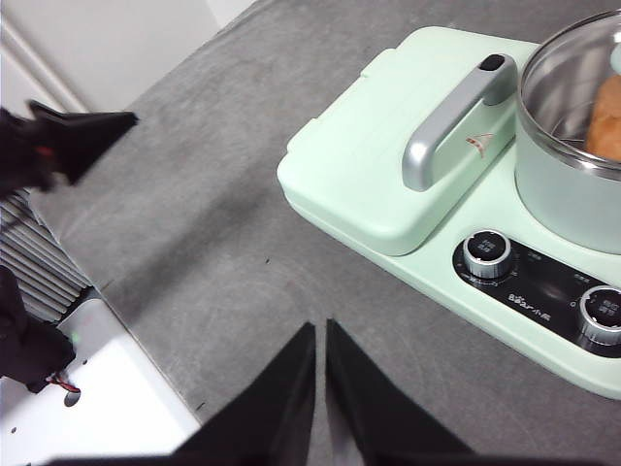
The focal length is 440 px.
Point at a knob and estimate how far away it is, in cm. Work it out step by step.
Pixel: (486, 248)
Edge pixels: (487, 230), (487, 278)
Apparent span = 278 - 230 = 48 px
Real span ≈ 3.6 cm
Distance from the camera = focal length * real span / apparent span = 440 * 3.6 / 48 = 33.0 cm
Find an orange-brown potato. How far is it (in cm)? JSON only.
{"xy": [604, 130], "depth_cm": 28.4}
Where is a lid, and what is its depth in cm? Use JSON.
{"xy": [564, 75], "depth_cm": 31.8}
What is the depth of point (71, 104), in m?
1.253
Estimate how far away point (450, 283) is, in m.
0.339
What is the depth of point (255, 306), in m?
0.454
